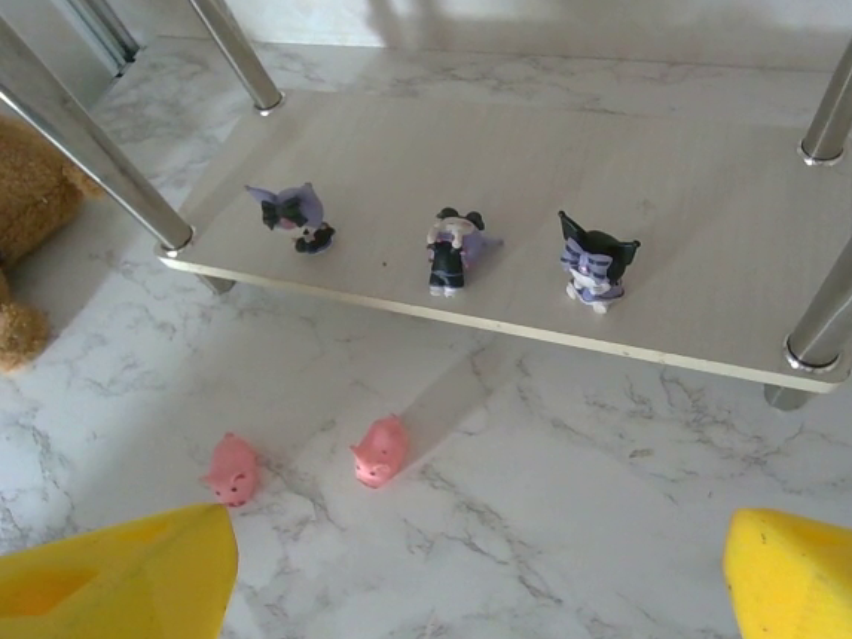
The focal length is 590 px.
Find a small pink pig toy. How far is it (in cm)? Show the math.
Position in the image: (381, 451)
Endpoints: (356, 476), (404, 428)
Span in pixels = sqrt((404 - 356)^2 + (476 - 428)^2) = 68 px
Physical span: about 4.5 cm
Distance = focal length * physical span / span in pixels = 590 * 4.5 / 68 = 39.0 cm
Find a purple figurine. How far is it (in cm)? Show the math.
Position in the image: (295, 208)
Endpoints: (268, 226), (320, 200)
Span in pixels = sqrt((320 - 268)^2 + (226 - 200)^2) = 58 px
Physical span: about 4.0 cm
Distance = focal length * physical span / span in pixels = 590 * 4.0 / 58 = 40.7 cm
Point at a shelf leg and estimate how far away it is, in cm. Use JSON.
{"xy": [223, 17], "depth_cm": 46.2}
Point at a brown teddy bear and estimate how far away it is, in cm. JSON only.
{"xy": [45, 187], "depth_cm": 54.3}
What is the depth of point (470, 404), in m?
0.425
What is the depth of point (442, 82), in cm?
61.1
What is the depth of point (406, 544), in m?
0.384
